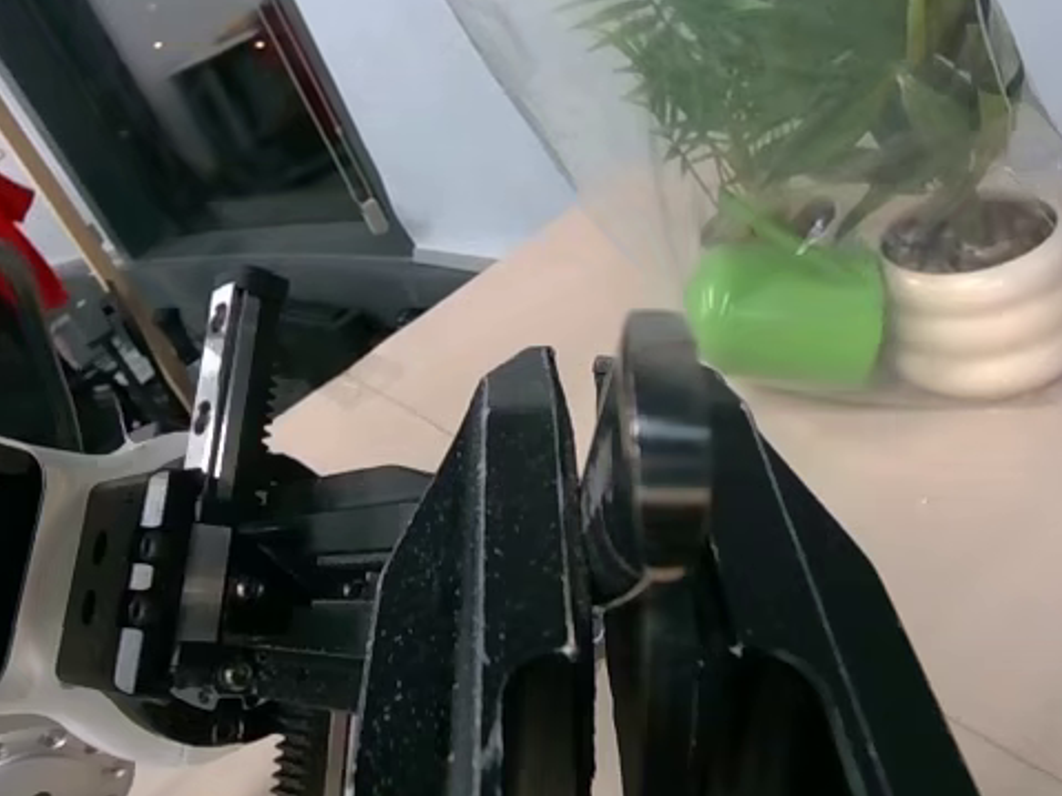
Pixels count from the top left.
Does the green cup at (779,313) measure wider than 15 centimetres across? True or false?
False

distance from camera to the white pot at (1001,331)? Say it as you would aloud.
Thirty-eight centimetres

